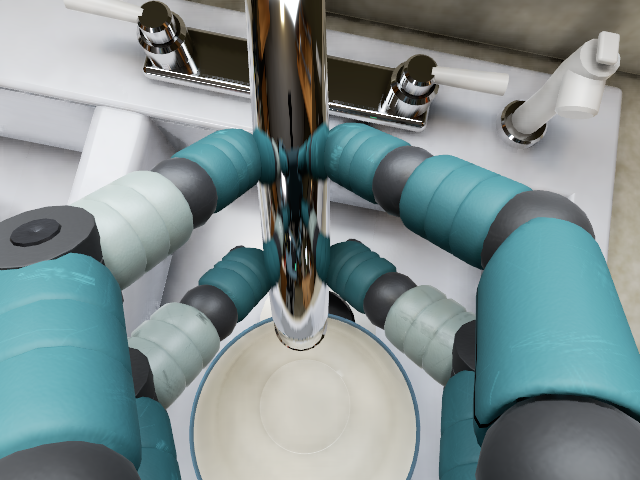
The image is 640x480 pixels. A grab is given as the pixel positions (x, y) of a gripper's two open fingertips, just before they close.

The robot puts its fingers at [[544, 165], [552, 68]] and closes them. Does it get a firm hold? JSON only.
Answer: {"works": false, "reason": "finger_hits_object"}

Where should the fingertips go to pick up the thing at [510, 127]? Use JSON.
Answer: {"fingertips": [[526, 56], [627, 110]]}

